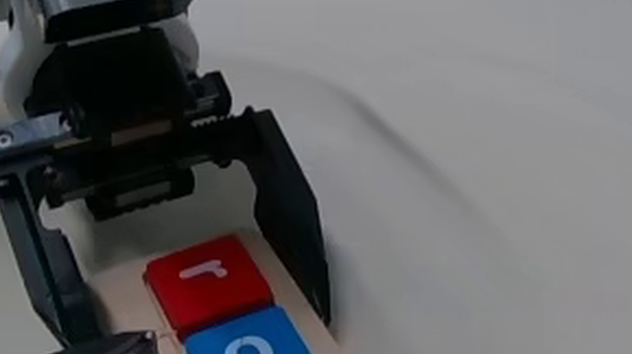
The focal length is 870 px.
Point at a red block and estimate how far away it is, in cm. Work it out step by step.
Position in the image: (211, 282)
Edge pixels: (159, 302), (254, 266)
Size in pixels = √((254 - 159)² + (302 - 266)²) = 102 px
Real size ≈ 3.2 cm
Distance from the camera = focal length · real size / size in pixels = 870 · 3.2 / 102 = 27.3 cm
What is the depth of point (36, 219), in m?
0.26
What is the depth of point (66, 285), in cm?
24.8
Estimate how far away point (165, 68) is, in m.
0.26
